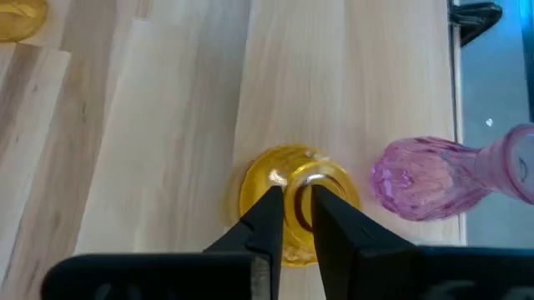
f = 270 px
For someone facing the camera, would it be right to tell them the ribbed pink vase at (435, 176) is on their left compared to the small amber vase at (13, 20)?
Answer:
yes
Within the frame, could more equal-width items be lined up side by side to the left of the small amber vase at (13, 20) than to its right?
Answer:
no
If a waterline drawn on the image rose steadily from its bottom edge, which of the ribbed pink vase at (435, 176) or the small amber vase at (13, 20) would it reach first?
Answer:
the ribbed pink vase
With image rows numbered from the top starting at zero, is the row number of the small amber vase at (13, 20) smaller than that of the ribbed pink vase at (435, 176)?
Answer:
yes
Were the photo reflected across its horizontal midline, where would the ribbed pink vase at (435, 176) end up, right or left?
Answer:
right
